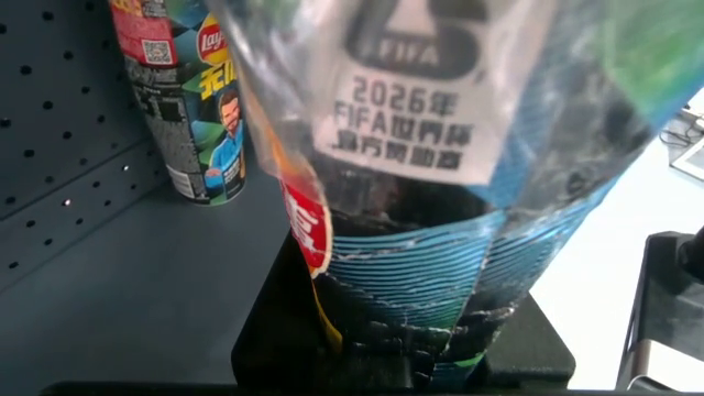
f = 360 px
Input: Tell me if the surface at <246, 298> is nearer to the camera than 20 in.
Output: yep
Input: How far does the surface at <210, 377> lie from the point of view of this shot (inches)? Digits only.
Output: 8.4
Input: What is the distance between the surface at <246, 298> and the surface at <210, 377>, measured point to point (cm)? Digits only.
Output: 5.5
